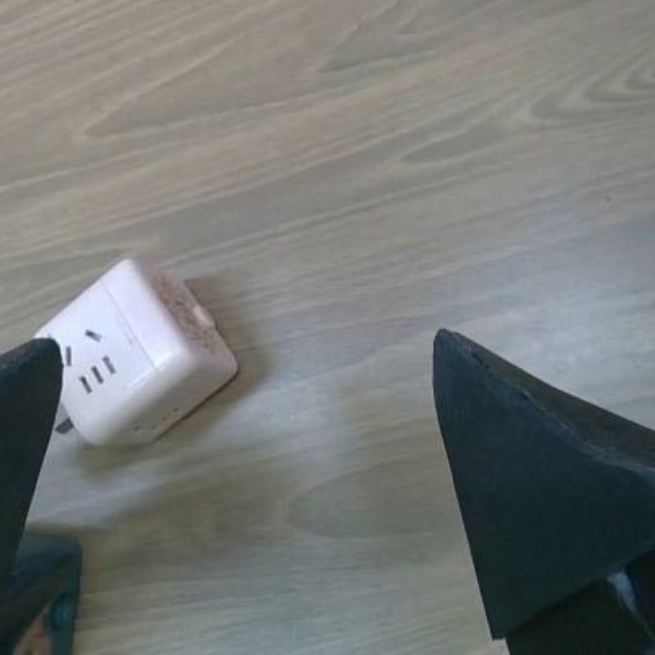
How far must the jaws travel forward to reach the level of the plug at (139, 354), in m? 0.053 m
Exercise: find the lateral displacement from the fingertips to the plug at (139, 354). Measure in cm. left by 4.4 cm
